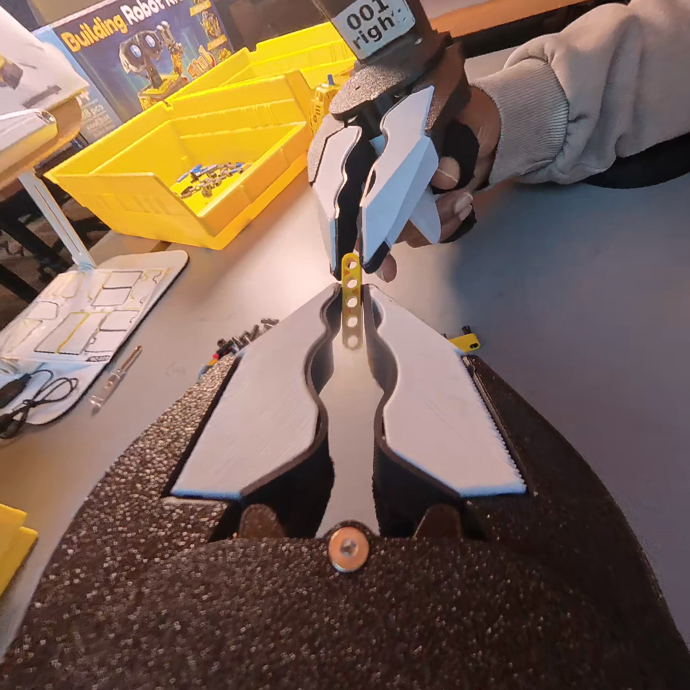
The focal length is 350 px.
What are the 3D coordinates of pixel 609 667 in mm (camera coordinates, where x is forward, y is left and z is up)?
(43, -31, -38)

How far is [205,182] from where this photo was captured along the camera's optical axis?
0.537 m

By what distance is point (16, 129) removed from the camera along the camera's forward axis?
29.4 centimetres

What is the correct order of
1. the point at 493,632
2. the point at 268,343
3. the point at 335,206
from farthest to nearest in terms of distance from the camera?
the point at 335,206
the point at 268,343
the point at 493,632

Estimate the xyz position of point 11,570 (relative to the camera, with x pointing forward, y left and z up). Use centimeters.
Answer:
(23.4, 20.4, -13.7)

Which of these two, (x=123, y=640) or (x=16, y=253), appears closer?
(x=123, y=640)

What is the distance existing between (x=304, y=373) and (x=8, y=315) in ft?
9.639

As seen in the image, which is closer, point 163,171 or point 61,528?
point 61,528

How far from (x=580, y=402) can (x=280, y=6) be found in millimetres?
934

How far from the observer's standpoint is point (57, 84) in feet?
1.113

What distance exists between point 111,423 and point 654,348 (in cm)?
37.7

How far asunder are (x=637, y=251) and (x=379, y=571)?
0.901 ft

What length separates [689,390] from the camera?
16.8cm

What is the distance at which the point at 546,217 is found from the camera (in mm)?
269

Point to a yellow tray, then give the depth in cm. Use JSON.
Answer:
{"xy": [194, 161], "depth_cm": 60.8}

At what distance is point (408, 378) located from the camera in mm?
90

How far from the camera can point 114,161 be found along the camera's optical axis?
52.2 centimetres

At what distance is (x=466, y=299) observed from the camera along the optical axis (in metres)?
0.248
